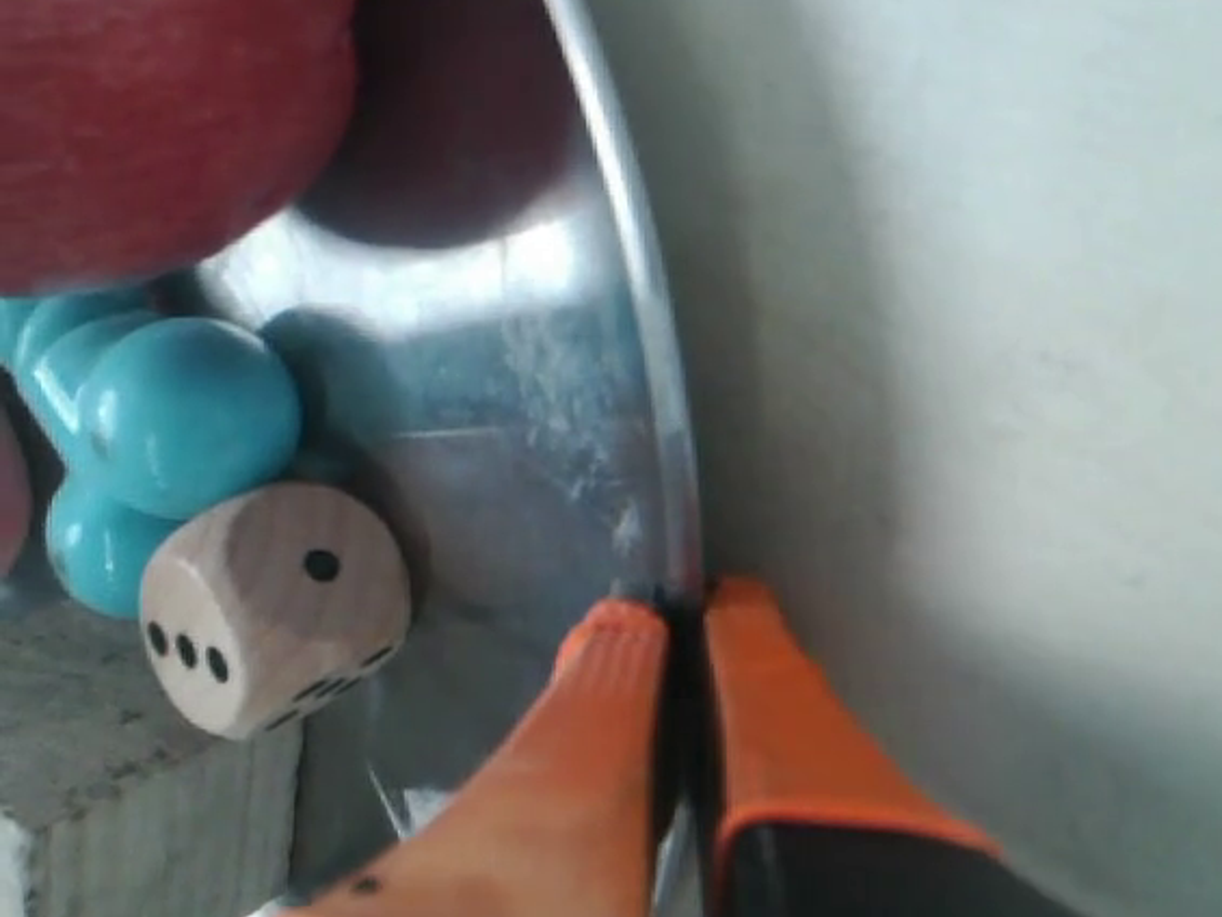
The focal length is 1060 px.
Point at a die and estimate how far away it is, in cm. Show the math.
Pixel: (271, 608)
Edge pixels: (223, 503), (324, 704)
Size in the image = √((324 - 223)² + (704 - 503)²) = 225 px
True size ≈ 3.1 cm
Distance from the camera = focal length · true size / size in the image = 1060 · 3.1 / 225 = 14.6 cm
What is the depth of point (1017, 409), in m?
0.107
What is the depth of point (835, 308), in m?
0.119
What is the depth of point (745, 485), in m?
0.130
